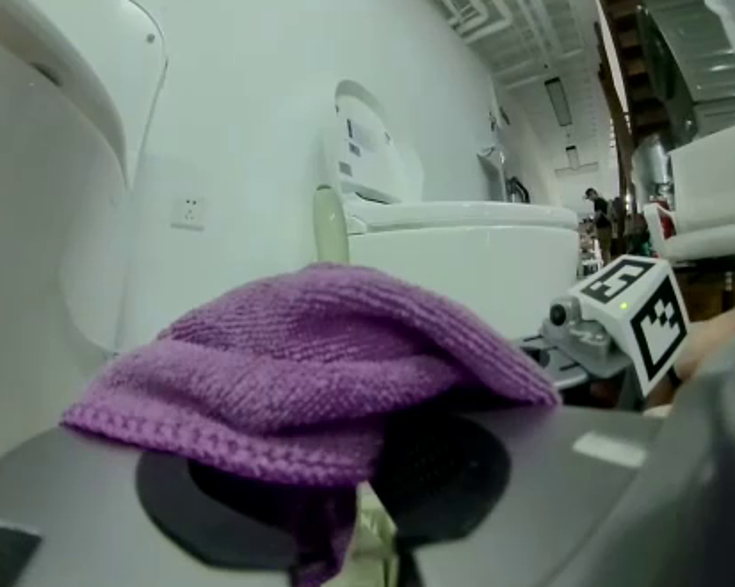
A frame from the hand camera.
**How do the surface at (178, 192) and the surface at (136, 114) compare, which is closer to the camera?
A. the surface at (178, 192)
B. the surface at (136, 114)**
B.

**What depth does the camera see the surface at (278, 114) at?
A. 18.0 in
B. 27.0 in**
B.

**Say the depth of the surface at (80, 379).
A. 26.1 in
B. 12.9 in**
B.

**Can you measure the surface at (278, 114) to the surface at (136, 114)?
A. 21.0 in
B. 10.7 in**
A.

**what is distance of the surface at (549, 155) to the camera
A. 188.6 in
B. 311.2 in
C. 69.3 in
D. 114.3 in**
A.

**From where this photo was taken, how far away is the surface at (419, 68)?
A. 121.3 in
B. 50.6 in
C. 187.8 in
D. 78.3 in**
B.

